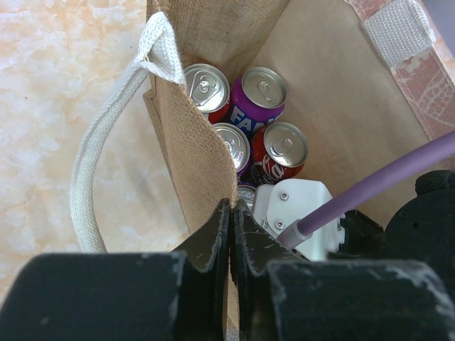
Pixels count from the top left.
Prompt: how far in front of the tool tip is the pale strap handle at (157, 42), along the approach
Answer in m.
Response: Roughly 0.04 m ahead of the tips.

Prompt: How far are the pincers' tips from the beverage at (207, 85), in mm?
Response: The gap is 172 mm.

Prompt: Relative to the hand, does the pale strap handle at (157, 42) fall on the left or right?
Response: That's left.

